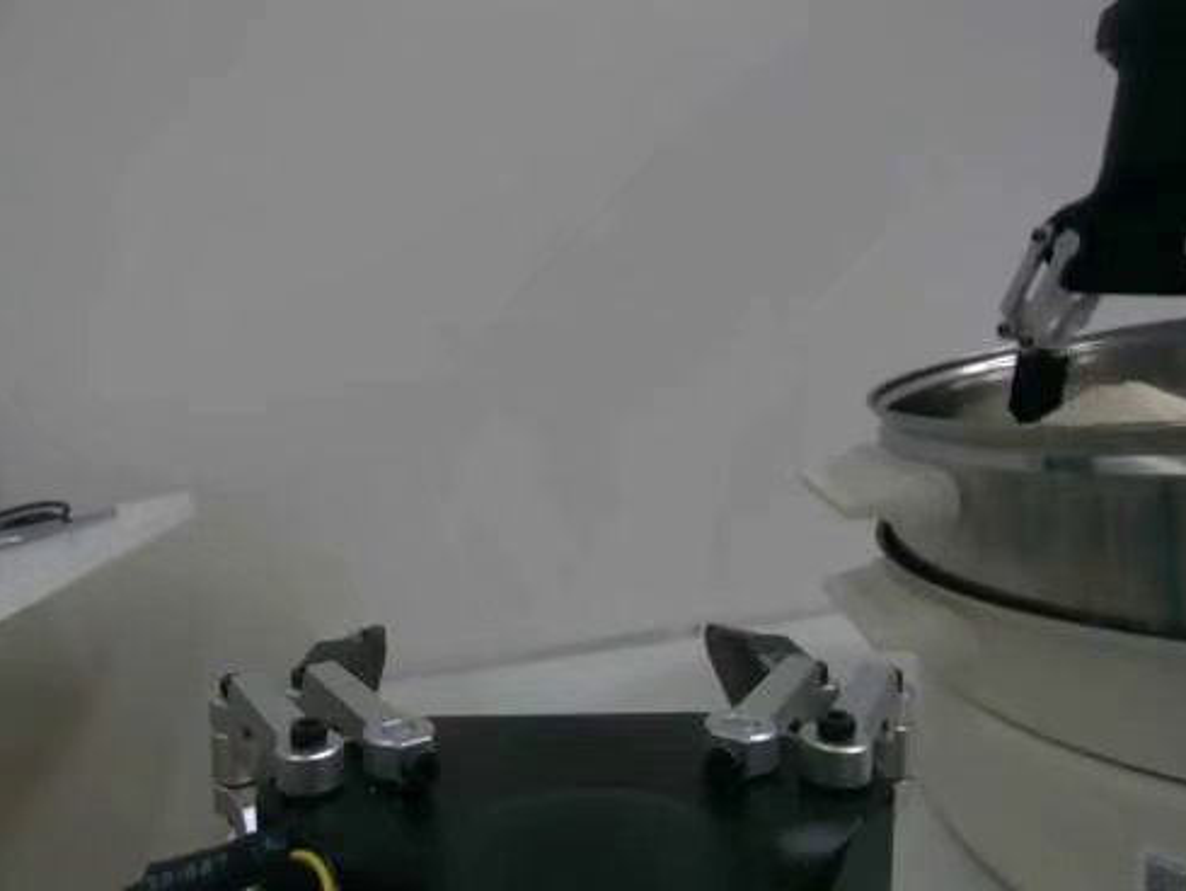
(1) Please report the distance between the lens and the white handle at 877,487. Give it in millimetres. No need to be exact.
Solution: Approx. 344 mm.
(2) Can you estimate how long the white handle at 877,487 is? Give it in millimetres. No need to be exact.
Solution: Approx. 63 mm.
